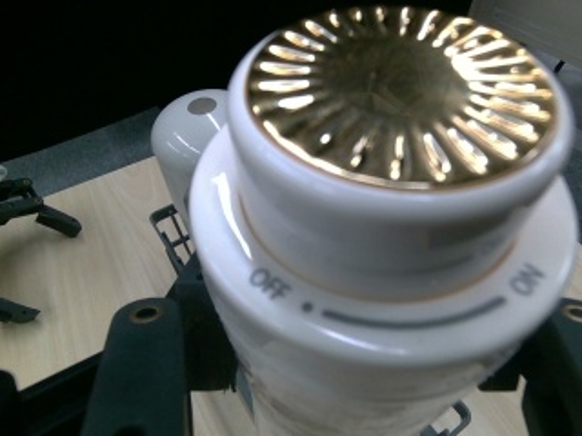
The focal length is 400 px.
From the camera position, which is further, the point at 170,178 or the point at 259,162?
the point at 170,178

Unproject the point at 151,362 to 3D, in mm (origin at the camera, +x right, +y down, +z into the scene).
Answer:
(-21, 22, 61)

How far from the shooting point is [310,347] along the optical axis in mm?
50

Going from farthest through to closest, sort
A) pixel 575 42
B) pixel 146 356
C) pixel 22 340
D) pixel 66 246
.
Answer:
pixel 575 42 → pixel 66 246 → pixel 22 340 → pixel 146 356

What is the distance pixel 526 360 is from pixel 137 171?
0.477m

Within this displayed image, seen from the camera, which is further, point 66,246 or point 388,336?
point 66,246

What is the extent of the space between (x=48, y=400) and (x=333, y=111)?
0.066m

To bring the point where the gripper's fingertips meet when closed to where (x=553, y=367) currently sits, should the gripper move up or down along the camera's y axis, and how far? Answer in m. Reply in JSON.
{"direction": "down", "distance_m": 0.016}

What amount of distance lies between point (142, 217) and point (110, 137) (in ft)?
3.973

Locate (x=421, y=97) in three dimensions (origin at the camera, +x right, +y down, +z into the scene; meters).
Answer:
(0.016, -0.015, 0.048)

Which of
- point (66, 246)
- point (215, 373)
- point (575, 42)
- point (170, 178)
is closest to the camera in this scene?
point (215, 373)

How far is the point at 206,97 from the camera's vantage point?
0.198m

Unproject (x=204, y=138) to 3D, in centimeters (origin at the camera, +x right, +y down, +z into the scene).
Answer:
(-4.0, -3.7, 18.4)

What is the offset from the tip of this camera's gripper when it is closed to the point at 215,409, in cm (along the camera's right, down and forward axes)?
(-7.0, 13.8, 19.0)

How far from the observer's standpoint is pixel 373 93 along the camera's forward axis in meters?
0.049

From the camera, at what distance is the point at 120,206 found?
0.448 metres

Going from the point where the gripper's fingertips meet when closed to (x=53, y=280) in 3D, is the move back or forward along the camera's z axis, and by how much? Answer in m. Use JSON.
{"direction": "forward", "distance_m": 0.277}

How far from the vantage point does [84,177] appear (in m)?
1.355

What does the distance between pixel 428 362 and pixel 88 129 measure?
1508mm

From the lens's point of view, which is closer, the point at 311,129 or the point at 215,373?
the point at 311,129

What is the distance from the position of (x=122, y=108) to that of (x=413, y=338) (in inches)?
56.79

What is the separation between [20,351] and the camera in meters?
0.343

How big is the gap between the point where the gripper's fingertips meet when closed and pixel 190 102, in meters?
0.123

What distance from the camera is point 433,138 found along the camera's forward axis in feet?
0.145

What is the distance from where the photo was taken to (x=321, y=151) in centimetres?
4.4

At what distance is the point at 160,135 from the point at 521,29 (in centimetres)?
161.7

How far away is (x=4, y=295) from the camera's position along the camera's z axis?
0.381 metres
